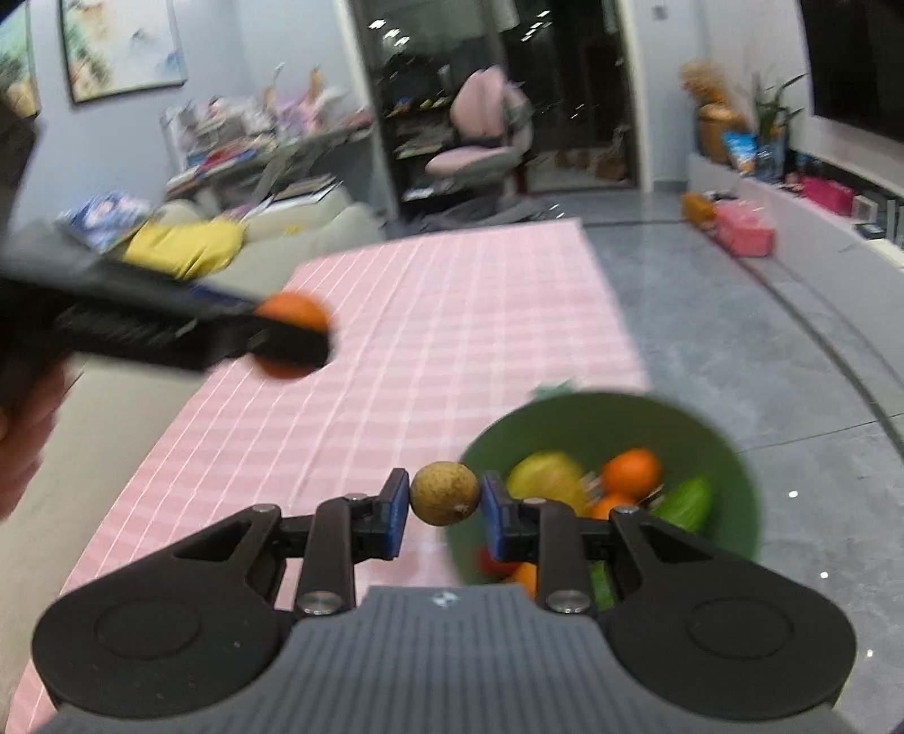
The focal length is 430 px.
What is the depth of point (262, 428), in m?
0.480
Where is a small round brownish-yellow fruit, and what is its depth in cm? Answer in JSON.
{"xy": [445, 493], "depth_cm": 13.0}
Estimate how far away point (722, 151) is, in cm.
168.4
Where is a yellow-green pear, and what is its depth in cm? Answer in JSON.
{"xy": [546, 477], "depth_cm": 26.8}
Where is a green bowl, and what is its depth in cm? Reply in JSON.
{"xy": [616, 429], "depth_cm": 30.0}
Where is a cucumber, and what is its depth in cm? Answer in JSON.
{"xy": [684, 503], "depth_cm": 23.0}
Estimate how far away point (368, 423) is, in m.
0.451
